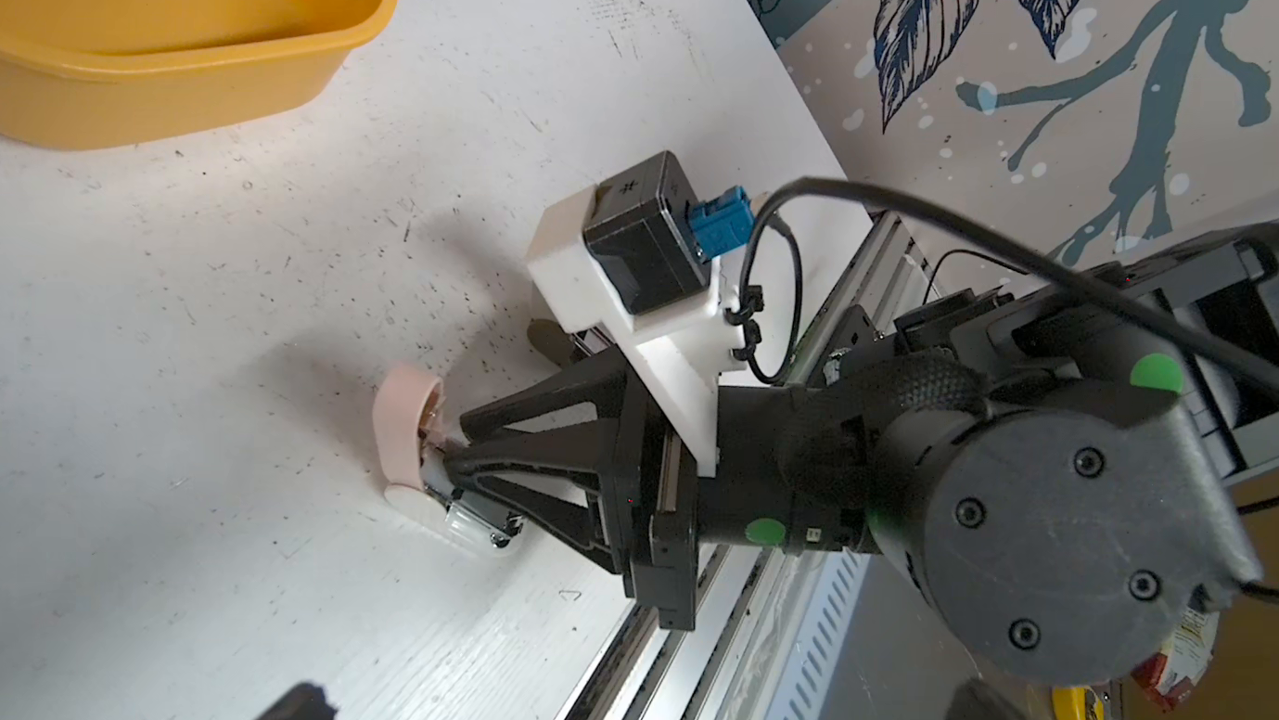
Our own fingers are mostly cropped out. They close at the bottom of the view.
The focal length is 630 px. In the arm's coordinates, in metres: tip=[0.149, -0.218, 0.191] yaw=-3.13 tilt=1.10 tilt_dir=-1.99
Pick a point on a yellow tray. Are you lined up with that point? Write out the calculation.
Yellow tray: pixel (68, 24)
Spot straight below the gripper: (297, 711)
Gap right in the picture ≈ -0.131 m
Gap up in the picture ≈ 0.212 m
Picture right, in the arm's axes = (cos(yaw), sin(yaw)) = (cos(-3.13), sin(-3.13)) = (-1.000, -0.012)
Picture up, in the arm's axes = (-sin(yaw), cos(yaw)) = (0.012, -1.000)
Move = gap right × picture right + gap up × picture up = -0.131 × (-1.000, -0.012) + 0.212 × (0.012, -1.000) = (0.134, -0.210) m
Goal = tip + move = (0.149, -0.218) + (0.134, -0.210) = (0.283, -0.428) m
Length of the move = √(0.134² + (-0.210)²) = 0.249 m
Lined up (within 0.02 m)? 0.249 ≥ 0.02, so no
